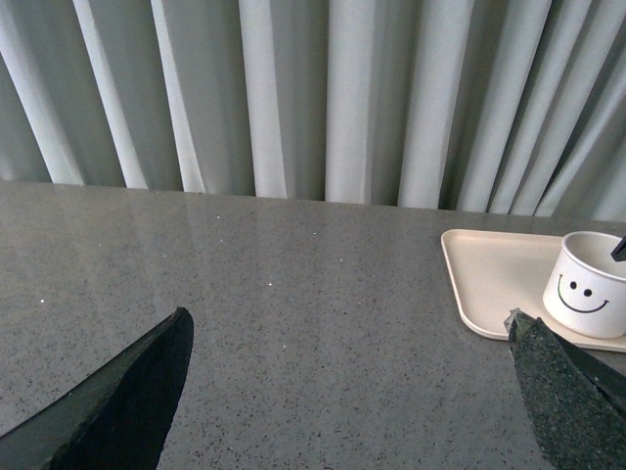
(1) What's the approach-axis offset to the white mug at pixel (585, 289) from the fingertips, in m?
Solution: 0.245 m.
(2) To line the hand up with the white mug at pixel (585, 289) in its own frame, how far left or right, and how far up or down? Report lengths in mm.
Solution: Right 275 mm and down 175 mm.
